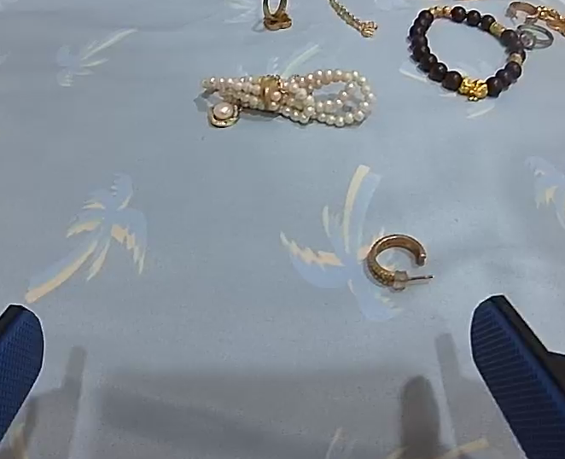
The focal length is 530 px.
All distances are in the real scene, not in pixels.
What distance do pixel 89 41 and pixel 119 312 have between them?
0.17 m

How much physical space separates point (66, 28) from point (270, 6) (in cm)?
12.0

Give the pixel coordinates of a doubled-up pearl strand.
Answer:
(291,101)

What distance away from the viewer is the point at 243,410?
13.6 centimetres

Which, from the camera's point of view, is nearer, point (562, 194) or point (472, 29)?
point (562, 194)

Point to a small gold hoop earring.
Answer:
[395,260]

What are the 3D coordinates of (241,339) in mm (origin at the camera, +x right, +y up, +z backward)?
(-12, -32, -149)

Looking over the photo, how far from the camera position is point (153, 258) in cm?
16.8

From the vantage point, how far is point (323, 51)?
9.14 inches

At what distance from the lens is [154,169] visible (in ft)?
0.63

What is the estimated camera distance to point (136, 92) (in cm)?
22.3

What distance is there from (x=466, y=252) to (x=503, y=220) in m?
0.02

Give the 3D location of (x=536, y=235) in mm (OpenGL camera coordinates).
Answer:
(85, -4, -161)

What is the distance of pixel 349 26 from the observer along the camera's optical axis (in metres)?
0.24

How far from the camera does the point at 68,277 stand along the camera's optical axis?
16.4 centimetres

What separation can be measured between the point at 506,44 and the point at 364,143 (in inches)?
4.00

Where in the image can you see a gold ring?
(274, 7)

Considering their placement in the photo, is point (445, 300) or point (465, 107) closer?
point (445, 300)

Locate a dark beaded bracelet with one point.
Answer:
[468,54]

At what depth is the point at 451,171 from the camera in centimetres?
18.1
